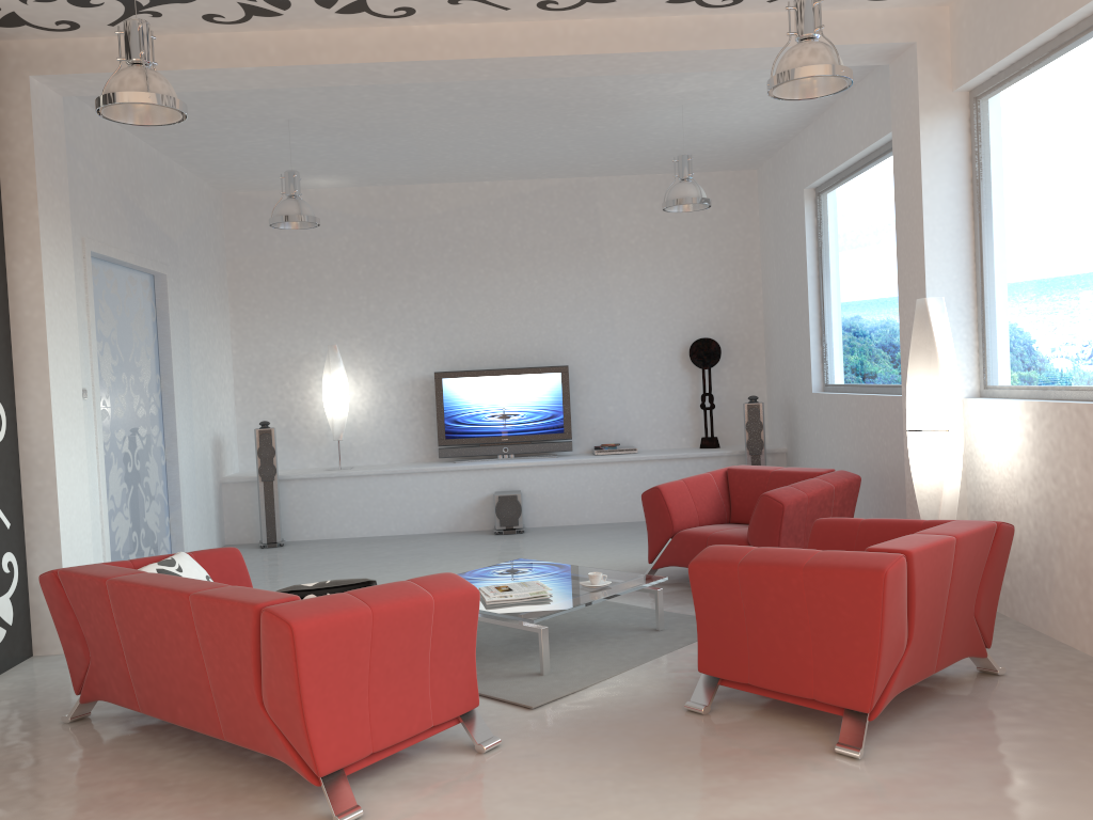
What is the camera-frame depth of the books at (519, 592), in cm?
507.7
